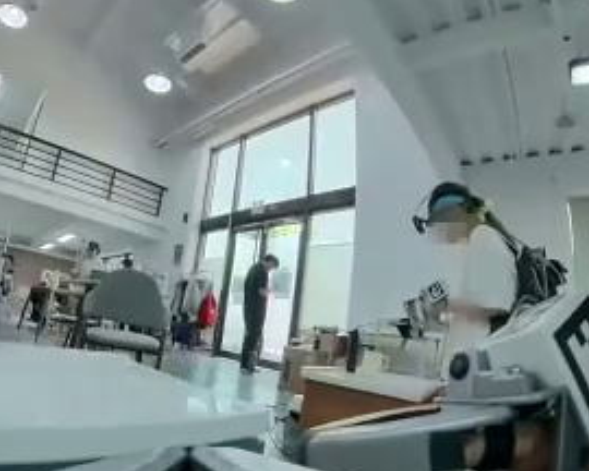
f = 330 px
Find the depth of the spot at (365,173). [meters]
4.50 m
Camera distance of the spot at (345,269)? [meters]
4.72 m
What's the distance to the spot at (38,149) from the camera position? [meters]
4.72 m
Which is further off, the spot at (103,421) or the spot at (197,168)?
The spot at (197,168)
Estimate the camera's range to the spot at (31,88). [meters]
4.92 m
